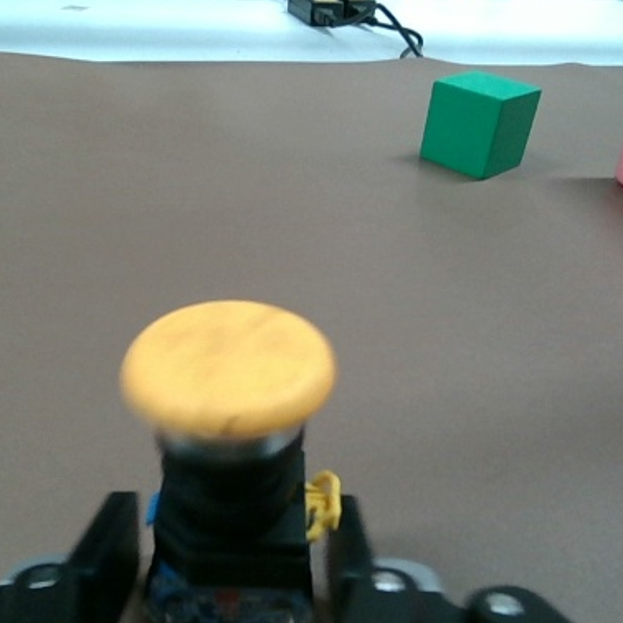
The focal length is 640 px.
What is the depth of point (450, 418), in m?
0.211
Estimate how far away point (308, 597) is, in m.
0.130
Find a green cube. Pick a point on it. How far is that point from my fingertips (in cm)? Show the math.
Where the fingertips would meet: at (231, 569), depth ≈ 16.4 cm
Green cube: at (481, 113), depth ≈ 37.4 cm
Forward = object depth − fingertip depth = 37.4 − 16.4 = 21.0 cm
Right of the fingertips ≈ 13.4 cm
Down from the fingertips ≈ -18.8 cm
Distance = √(forward² + right² + down²) = √(21.0² + 13.4² + (-18.8)²) = 31.2 cm
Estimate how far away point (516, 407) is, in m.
0.218
